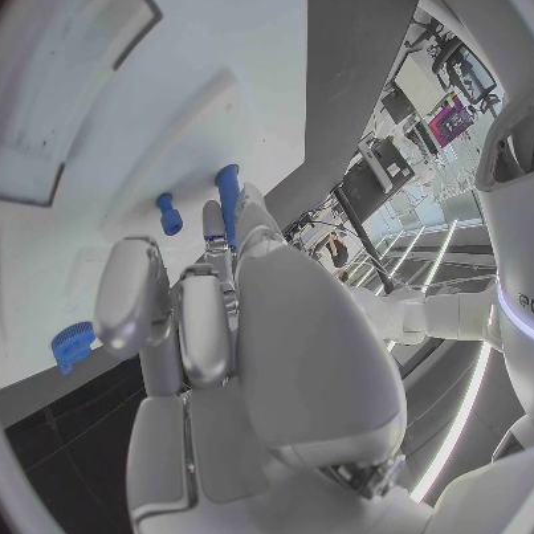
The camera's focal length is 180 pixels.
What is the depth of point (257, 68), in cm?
7.3
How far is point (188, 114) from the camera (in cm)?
6.9
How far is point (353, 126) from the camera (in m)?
0.224
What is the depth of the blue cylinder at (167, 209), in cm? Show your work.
Physical size ≈ 2.2 cm
Edges: (163, 195), (175, 233)
Apparent size = √((175 - 163)² + (233 - 195)²) = 40 px
Depth = focal length × physical size / apparent size = 180 × 2.2 / 40 = 9.9 cm
